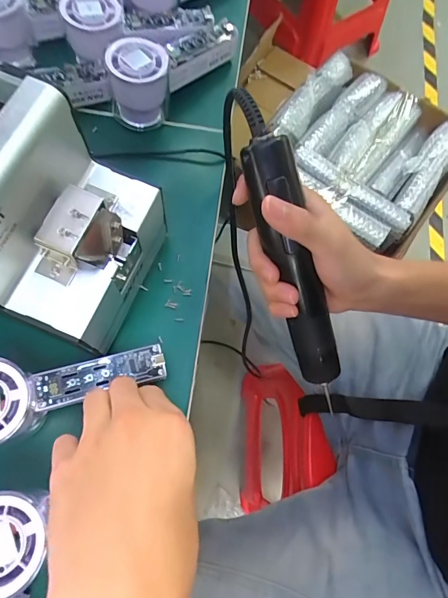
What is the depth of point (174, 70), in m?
0.344
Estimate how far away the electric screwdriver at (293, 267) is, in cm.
28.7
